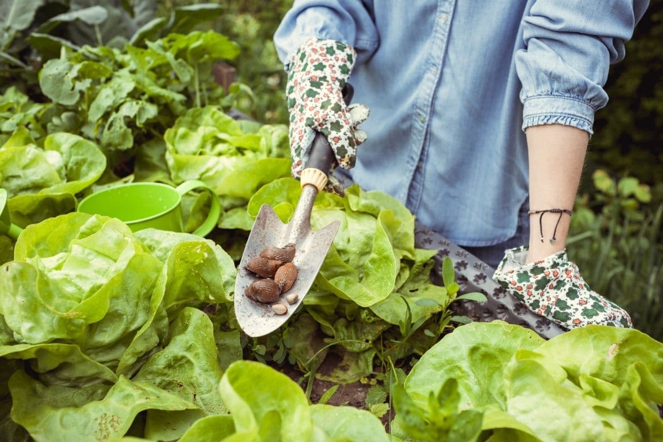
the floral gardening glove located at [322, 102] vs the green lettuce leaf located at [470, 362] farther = The floral gardening glove.
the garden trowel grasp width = 8.0 cm.
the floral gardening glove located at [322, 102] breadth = 9.2 cm.
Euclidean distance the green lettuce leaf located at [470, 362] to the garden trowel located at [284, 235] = 23.8 cm.
